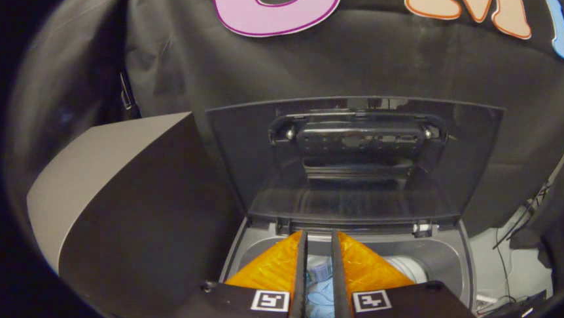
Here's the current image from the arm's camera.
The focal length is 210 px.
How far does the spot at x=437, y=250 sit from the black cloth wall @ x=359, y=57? About 39.9 cm
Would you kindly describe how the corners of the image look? The corners are dark, with a curved black edge around the view.
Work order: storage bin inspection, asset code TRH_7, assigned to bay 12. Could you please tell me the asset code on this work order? The asset code is TRH_7.
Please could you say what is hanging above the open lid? Colourful letter-shaped cutouts are on the dark cloth above the open lid.
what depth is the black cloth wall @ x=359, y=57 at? About 31.8 cm
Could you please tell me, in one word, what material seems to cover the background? Fabric
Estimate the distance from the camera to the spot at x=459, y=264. About 19.3 cm
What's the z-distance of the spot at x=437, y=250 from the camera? About 24.2 cm
